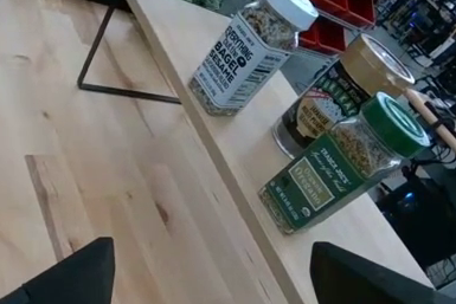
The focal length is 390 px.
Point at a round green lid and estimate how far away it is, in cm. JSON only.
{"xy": [397, 128], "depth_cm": 22.1}
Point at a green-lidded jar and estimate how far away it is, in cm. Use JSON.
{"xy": [360, 150], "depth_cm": 23.6}
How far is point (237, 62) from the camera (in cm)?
29.9
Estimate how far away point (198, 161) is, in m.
0.536
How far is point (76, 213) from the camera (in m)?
0.379
